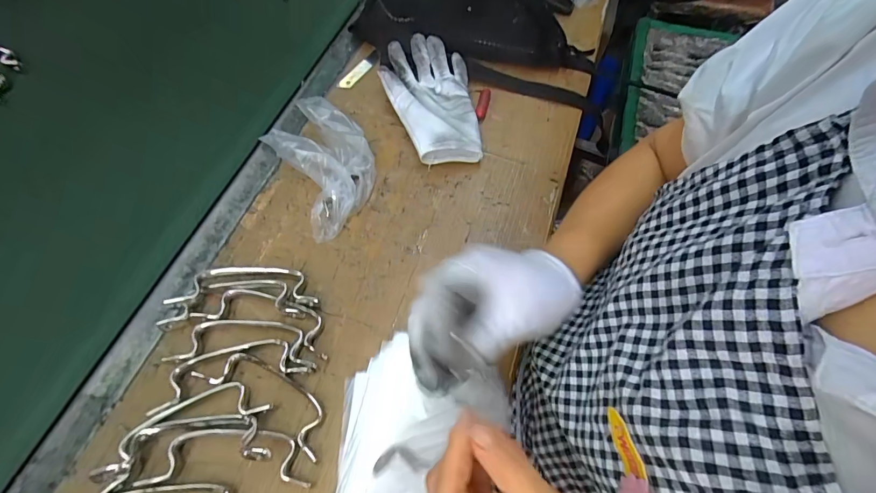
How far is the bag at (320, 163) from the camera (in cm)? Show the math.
Opposite edges: (298, 101), (357, 211)
Physical size ≈ 14.2 cm
Size in the image = sqrt((357 - 298)^2 + (211 - 101)^2) = 125 px
Focal length ≈ 390 px
Depth = focal length * physical size / size in the image = 390 * 14.2 / 125 = 44.3 cm
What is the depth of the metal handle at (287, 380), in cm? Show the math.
Opposite edges: (232, 355), (317, 461)
Physical size ≈ 11.6 cm
Size in the image = sqrt((317 - 232)^2 + (461 - 355)^2) = 136 px
Depth = focal length * physical size / size in the image = 390 * 11.6 / 136 = 33.3 cm
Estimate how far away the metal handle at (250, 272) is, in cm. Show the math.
Opposite edges: (164, 300), (318, 301)
Physical size ≈ 14.7 cm
Size in the image = sqrt((318 - 164)^2 + (301 - 300)^2) = 154 px
Depth = focal length * physical size / size in the image = 390 * 14.7 / 154 = 37.2 cm
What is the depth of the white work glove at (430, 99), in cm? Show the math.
Opposite edges: (414, 34), (443, 163)
Physical size ≈ 16.4 cm
Size in the image = sqrt((443 - 414)^2 + (163 - 34)^2) = 132 px
Depth = focal length * physical size / size in the image = 390 * 16.4 / 132 = 48.5 cm
